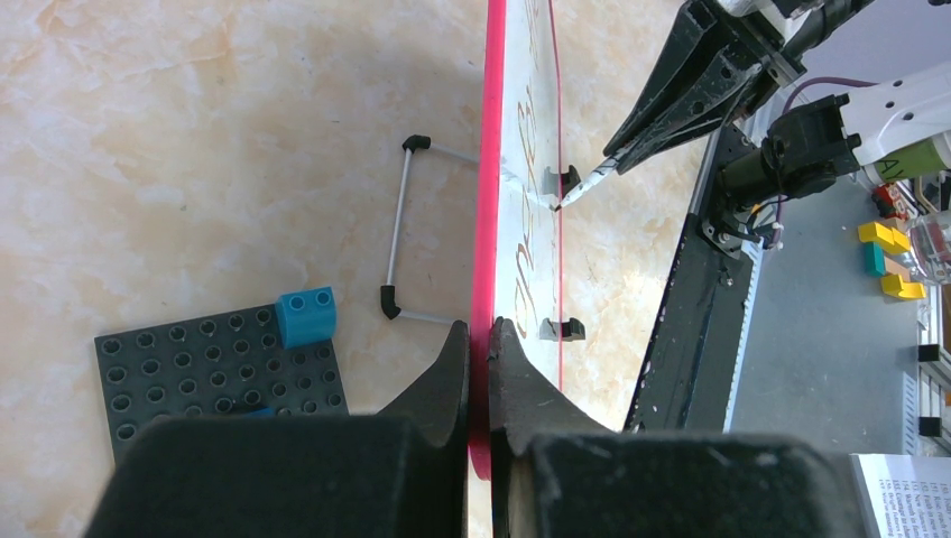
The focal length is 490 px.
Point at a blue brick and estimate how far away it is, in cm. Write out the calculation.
Position in the image: (305, 308)
Endpoints: (278, 323), (335, 311)
Span in pixels = √((335 − 278)² + (323 − 311)²) = 58 px
Real span ≈ 3.5 cm
Distance = focal length × real span / span in pixels = 490 × 3.5 / 58 = 29.6 cm
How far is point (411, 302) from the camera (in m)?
0.377
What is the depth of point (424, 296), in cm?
38.4
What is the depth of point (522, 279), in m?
0.200
